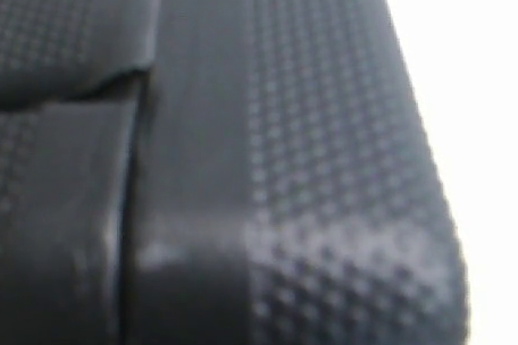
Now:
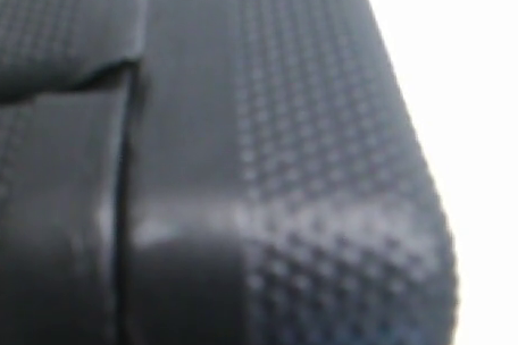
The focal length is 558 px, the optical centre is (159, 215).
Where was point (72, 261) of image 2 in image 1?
moved
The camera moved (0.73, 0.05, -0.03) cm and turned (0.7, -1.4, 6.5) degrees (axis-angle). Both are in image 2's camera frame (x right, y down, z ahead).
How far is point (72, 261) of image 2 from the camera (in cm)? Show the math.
Same point in image 1: it moved, so can't triangulate
Depth ≈ 5.0 cm
